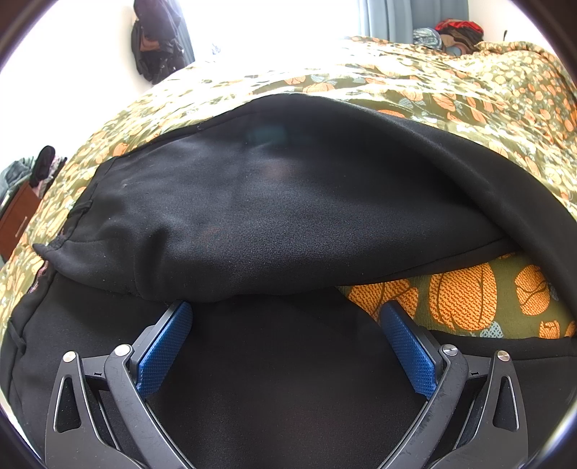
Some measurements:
Any idea how far the spot at pixel (x=160, y=299) is from the bedspread at (x=469, y=299)? Answer in a sentence.
I get 15.5 cm.

Work out whether the bedspread at (x=469, y=299) or the spot at pixel (x=400, y=153) is the more distant one. Answer in a sentence.
It's the spot at pixel (x=400, y=153).

how far the spot at pixel (x=346, y=53) from the spot at pixel (x=400, y=153)
Tell me briefly.
Straight line: 66.3 cm.

